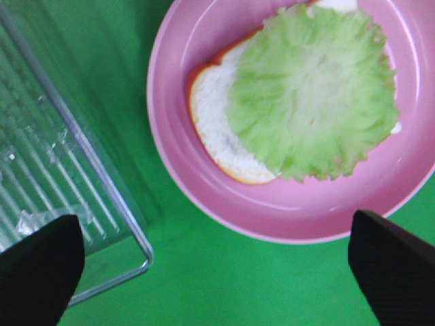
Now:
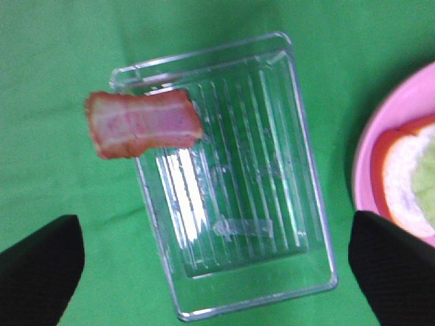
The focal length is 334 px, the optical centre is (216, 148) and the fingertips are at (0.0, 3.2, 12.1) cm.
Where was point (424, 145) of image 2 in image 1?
[231, 73]
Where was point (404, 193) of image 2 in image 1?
[226, 137]
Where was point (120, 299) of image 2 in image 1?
out of view
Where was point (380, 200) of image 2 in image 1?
[202, 151]
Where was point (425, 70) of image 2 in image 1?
out of view
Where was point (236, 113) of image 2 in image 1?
out of view
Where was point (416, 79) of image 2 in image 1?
out of view
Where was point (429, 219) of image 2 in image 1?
[263, 160]
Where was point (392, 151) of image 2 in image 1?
[195, 89]
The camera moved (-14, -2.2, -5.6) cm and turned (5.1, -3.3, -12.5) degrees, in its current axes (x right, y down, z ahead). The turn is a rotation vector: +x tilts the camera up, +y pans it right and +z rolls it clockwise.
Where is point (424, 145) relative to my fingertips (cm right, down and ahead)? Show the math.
Match in image 1: (231, 73)
Lens distortion: small
With the camera's turn undone = (231, 73) rotated by (-5.1, 3.3, 12.5) degrees = (262, 110)
Disparity in x = 262 - 424 = -162 px
Pixels from centre = 262 - 216 = 46 px
Depth = (focal length × move right - pixels from centre × move ahead) / disparity = (334 × (-14) - 46 × (-5.6)) / (-162) = (-4676 - (-257.6)) / (-162) = -4418.4 / (-162) = 27.3 cm
Right of the camera ≈ 16.8 cm
Down from the camera ≈ -0.3 cm
From the fingertips = (right, down, depth) - fingertips = (16.8, -0.3, 27.3) - (0.0, 3.2, 12.1) = (16.8, -3.5, 15.2) cm
Between the fingers? no
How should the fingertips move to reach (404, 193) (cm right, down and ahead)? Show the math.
Match in image 1: (226, 137)
Lens distortion: small
With the camera's turn undone = (226, 137) rotated by (-5.1, 3.3, 12.5) degrees = (244, 171)
Disparity in x = 244 - 404 = -160 px
Pixels from centre = 244 - 216 = 28 px
Depth = (focal length × move right - pixels from centre × move ahead) / disparity = (334 × (-14) - 28 × (-5.6)) / (-160) = (-4676 - (-156.8)) / (-160) = -4519.2 / (-160) = 28.2 cm
Right of the camera ≈ 15.7 cm
Down from the camera ≈ 3.8 cm
From the fingertips = (right, down, depth) - fingertips = (15.7, 3.8, 28.2) - (0.0, 3.2, 12.1) = (15.7, 0.6, 16.1) cm
Between the fingers? no
